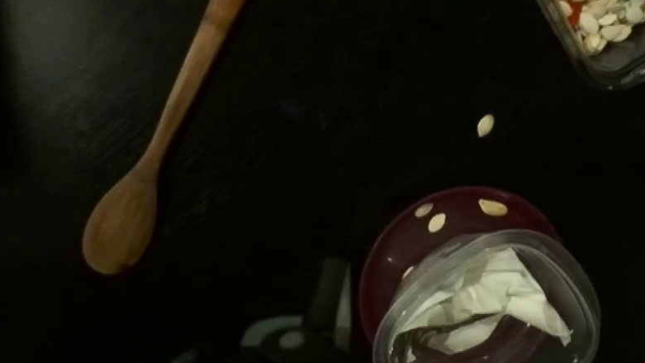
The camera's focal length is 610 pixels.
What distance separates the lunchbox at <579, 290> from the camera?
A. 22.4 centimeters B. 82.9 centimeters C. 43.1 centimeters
C. 43.1 centimeters
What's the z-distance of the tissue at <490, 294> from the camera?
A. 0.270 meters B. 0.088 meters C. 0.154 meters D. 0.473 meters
D. 0.473 meters
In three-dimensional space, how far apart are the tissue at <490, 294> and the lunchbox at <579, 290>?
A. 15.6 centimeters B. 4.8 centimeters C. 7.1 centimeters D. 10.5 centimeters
C. 7.1 centimeters
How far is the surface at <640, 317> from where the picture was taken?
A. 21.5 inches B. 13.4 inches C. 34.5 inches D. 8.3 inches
A. 21.5 inches
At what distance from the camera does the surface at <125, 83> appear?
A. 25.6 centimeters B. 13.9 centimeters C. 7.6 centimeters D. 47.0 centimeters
D. 47.0 centimeters
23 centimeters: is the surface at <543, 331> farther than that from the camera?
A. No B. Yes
B. Yes
